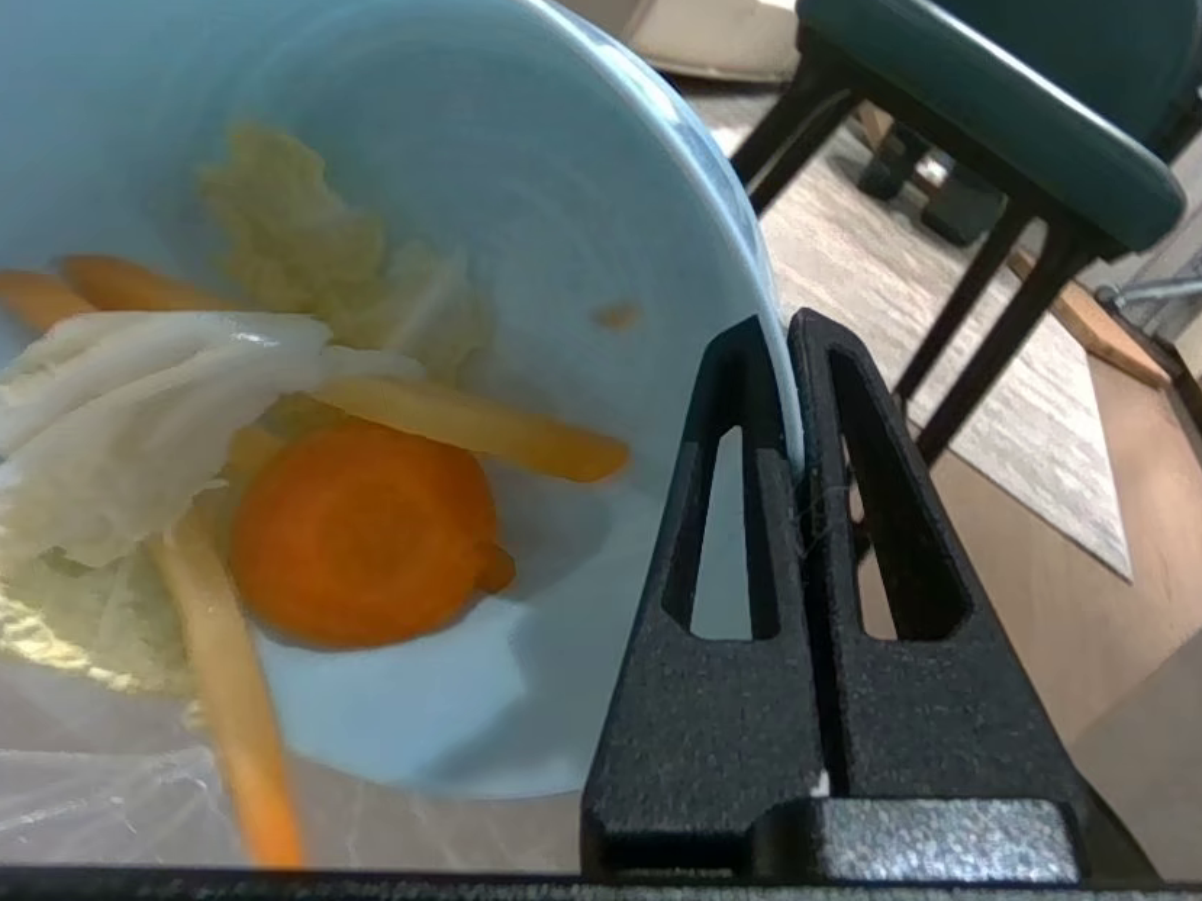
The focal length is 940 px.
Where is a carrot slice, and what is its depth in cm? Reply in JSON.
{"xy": [366, 518], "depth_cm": 14.6}
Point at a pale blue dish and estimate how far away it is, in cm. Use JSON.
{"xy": [205, 6], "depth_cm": 11.7}
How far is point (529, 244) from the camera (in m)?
0.153
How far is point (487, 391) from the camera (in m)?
0.161
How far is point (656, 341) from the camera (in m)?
0.153
